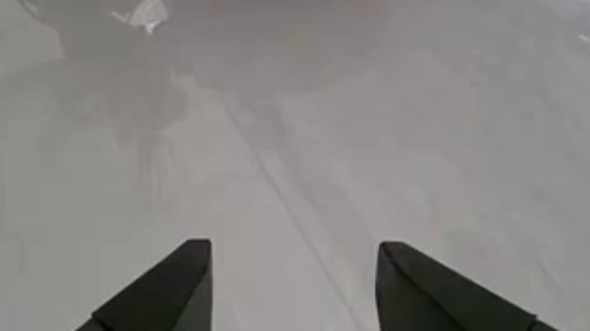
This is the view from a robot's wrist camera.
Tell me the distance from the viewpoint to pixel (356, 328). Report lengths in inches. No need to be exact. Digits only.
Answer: 8
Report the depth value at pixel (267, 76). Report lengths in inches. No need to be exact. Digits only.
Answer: 12
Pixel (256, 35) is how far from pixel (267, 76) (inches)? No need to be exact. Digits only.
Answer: 2
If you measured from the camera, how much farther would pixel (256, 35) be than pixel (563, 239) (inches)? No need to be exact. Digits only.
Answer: 5
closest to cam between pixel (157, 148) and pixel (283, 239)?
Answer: pixel (283, 239)
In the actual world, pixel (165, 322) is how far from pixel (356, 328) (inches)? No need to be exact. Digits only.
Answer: 5
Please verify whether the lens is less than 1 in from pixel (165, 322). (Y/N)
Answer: N
